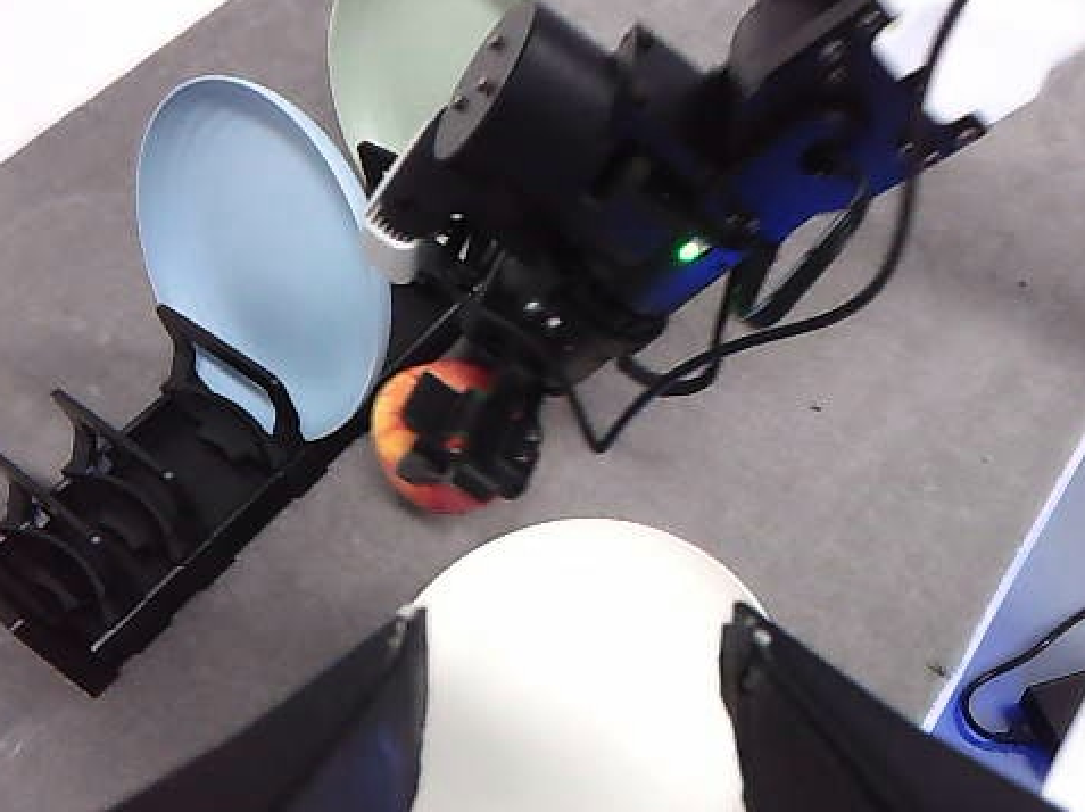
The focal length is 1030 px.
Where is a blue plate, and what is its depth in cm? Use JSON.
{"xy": [249, 201], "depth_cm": 57.0}
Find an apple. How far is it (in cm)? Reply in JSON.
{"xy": [394, 440], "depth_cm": 52.7}
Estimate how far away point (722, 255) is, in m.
0.358
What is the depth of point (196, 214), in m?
0.581
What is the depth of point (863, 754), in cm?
9.1
